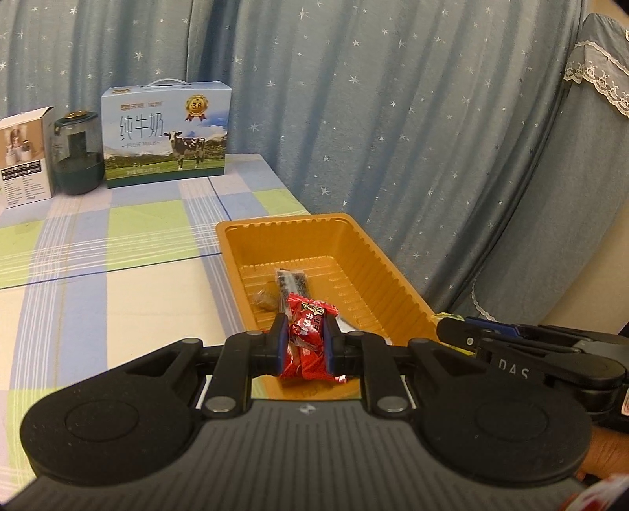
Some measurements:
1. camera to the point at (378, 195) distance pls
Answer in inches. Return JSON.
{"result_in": 42.2}
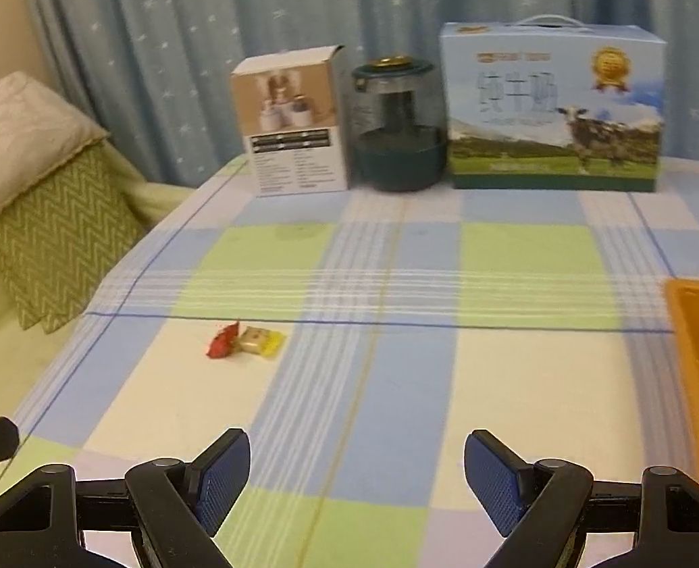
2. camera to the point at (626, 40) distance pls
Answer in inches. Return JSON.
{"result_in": 18.6}
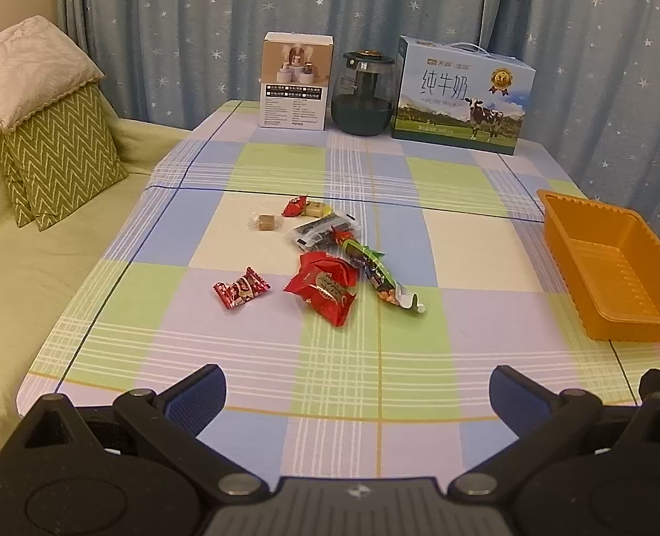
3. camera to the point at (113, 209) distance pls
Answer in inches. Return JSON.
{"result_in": 43.2}
